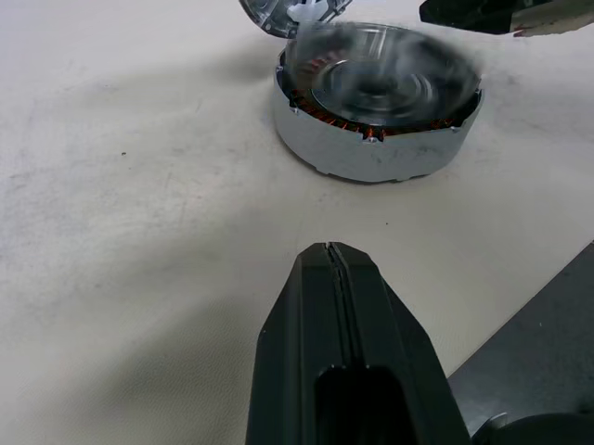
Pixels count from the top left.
> What's the camera's distance to the spot at (244, 289)? Round it.
~5 inches
> Depth-wise, which is further back, the spot at (414, 274) or the spot at (51, 187)?
the spot at (51, 187)
> How much is the distance from the spot at (307, 193) to the spot at (414, 274)? Round it.
~2 inches
